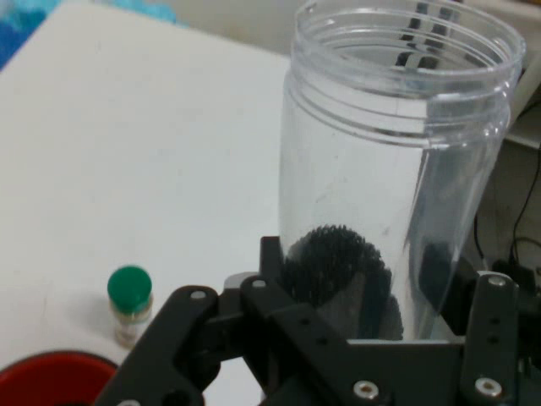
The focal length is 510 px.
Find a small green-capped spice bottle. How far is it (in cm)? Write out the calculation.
Position in the image: (130, 283)
Edge pixels: (111, 309), (151, 302)
Size in pixels = sqrt((151 - 111)**2 + (309 - 302)**2) = 41 px
True size ~ 3.5 cm
Distance = focal length * true size / size in pixels = 510 * 3.5 / 41 = 43.5 cm
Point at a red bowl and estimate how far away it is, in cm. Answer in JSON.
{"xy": [62, 378], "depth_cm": 44.9}
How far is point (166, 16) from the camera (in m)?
1.01
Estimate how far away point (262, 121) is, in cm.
73.7
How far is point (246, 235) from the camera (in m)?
0.62
